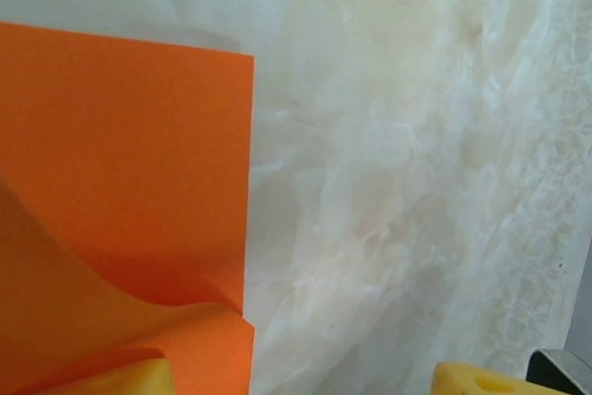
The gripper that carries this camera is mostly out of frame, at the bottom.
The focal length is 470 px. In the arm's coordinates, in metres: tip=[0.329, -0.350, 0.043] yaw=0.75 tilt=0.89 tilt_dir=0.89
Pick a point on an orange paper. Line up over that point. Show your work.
Orange paper: pixel (96, 162)
Going straight down, the gripper lands at: (223, 337)
Offset right in the picture ~ -0.023 m
Offset up in the picture ~ 0.046 m
Picture right, in the arm's axes = (cos(yaw), sin(yaw)) = (cos(0.75), sin(0.75)) = (0.732, 0.682)
Picture up, in the arm's axes = (-sin(yaw), cos(yaw)) = (-0.682, 0.732)
Move = offset right * picture right + offset up * picture up = -0.023 * (0.732, 0.682) + 0.046 * (-0.682, 0.732) = (-0.048, 0.018) m
New position = tip + move = (0.329, -0.350) + (-0.048, 0.018) = (0.281, -0.332) m
Distance to move = sqrt((-0.048)**2 + 0.018**2) = 0.051 m
Already lined up (within 0.02 m)? 0.051 >= 0.02, so no
